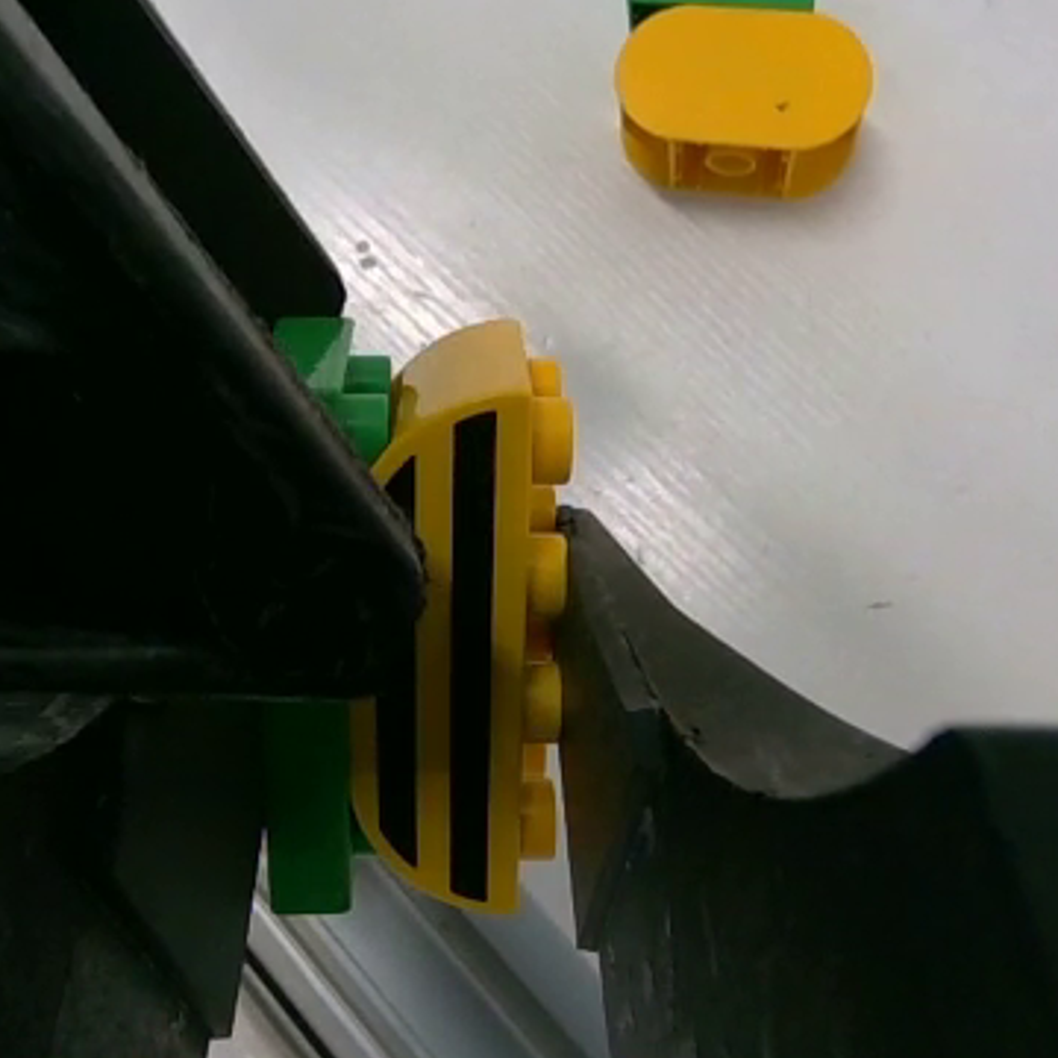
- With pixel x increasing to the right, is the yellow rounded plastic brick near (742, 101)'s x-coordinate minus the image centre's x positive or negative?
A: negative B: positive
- B
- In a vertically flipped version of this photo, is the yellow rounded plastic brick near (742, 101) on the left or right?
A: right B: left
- A
